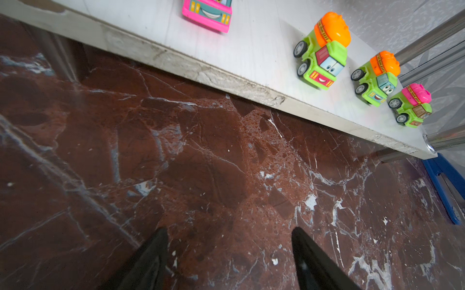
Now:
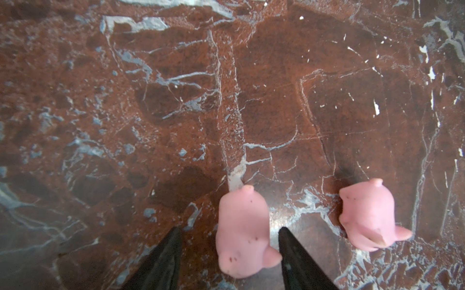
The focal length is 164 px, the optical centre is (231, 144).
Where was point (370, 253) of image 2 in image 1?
out of view
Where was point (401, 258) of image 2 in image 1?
out of view
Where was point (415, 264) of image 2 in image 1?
out of view
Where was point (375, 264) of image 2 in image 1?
out of view
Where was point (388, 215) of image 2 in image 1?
out of view
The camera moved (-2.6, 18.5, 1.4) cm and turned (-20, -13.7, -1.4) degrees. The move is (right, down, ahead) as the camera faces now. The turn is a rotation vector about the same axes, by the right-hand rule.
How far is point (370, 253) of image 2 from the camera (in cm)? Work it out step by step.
Same point in image 1: out of view, so can't triangulate
Estimated depth ≈ 13.4 cm
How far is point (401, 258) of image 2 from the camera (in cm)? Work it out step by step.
Same point in image 1: out of view, so can't triangulate
Estimated depth ≈ 14.3 cm
